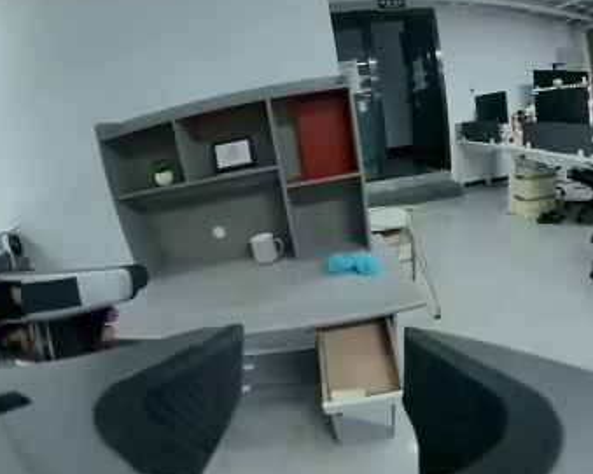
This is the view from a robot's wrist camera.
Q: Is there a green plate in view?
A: No
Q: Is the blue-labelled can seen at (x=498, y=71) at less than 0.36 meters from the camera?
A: This image doesn't seem to have a blue-labelled can in it.
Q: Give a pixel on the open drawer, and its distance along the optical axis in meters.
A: (x=361, y=362), 0.69 meters
